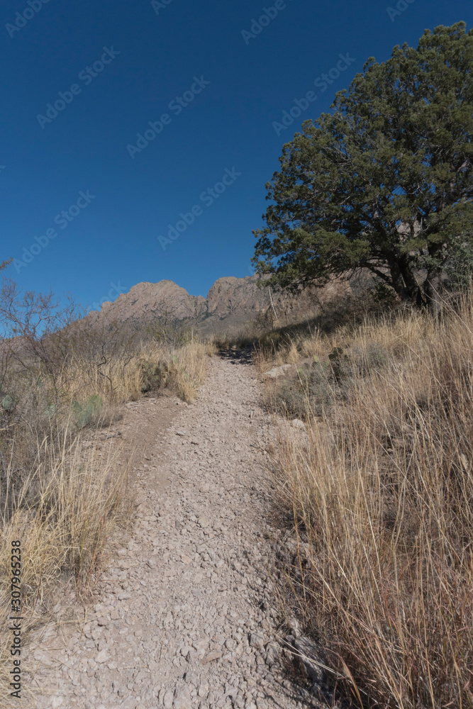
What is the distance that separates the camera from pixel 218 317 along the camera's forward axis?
29.5 m

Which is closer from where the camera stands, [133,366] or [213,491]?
[213,491]

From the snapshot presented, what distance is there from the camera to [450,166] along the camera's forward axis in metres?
7.44

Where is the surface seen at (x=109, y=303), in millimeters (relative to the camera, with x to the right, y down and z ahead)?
(-14643, -5931, 35281)

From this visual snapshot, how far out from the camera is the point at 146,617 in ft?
5.67

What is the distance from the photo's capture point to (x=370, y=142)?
7.63 metres

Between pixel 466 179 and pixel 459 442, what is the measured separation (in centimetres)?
835

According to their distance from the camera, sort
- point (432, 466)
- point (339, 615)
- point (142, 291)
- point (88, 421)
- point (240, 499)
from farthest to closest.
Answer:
point (142, 291), point (88, 421), point (240, 499), point (432, 466), point (339, 615)

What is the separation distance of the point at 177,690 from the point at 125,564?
0.86 metres

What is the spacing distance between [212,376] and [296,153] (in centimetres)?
615

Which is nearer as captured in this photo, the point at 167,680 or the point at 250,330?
the point at 167,680

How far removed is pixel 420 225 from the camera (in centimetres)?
756

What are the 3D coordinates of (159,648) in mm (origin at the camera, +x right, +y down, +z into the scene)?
(-389, 1494, 1555)

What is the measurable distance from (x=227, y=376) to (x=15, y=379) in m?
4.72

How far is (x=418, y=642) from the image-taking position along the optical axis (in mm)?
994

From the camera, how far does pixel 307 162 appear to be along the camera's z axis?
25.7 ft

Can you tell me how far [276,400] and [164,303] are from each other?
7463mm

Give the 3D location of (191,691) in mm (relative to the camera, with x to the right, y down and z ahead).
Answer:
(-201, 1490, 1352)

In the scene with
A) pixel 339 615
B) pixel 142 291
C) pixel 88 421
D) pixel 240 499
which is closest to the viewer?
pixel 339 615

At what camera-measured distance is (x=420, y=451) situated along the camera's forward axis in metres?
1.62

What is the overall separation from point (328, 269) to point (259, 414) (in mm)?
5296

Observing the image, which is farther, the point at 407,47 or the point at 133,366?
the point at 407,47

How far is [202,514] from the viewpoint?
2572 millimetres
